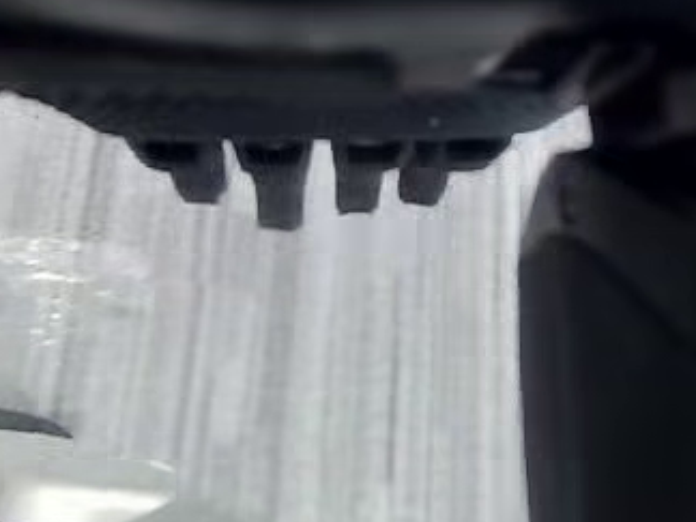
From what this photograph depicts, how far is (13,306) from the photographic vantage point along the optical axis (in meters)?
0.544

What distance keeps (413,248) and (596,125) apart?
2.248ft

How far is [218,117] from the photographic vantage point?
6.2cm

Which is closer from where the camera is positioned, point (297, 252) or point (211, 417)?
point (211, 417)

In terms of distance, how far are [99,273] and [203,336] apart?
0.110 metres

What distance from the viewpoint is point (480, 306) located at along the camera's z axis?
766 mm

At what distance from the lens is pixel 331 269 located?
685 millimetres

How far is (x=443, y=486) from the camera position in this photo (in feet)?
2.291

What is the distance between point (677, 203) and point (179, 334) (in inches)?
23.14

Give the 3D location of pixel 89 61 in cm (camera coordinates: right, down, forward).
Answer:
(-2.2, -1.7, 5.3)

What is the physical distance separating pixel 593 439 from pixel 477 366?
721 mm

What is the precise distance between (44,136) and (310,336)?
316mm

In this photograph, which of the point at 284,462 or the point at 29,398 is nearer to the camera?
the point at 29,398

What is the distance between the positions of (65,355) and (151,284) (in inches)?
3.77

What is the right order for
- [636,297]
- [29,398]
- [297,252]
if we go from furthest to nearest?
[297,252], [29,398], [636,297]

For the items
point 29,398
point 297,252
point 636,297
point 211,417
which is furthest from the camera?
point 297,252

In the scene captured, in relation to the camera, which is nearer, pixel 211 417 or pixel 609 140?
pixel 609 140

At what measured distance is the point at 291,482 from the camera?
0.621m

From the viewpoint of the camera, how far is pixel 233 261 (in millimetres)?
637

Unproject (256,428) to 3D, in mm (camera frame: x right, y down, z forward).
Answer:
(-88, 165, 616)

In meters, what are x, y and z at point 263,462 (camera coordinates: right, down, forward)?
(-0.081, 0.197, 0.613)

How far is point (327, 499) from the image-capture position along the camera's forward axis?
0.635 metres

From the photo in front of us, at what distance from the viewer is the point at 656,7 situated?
1.91 inches
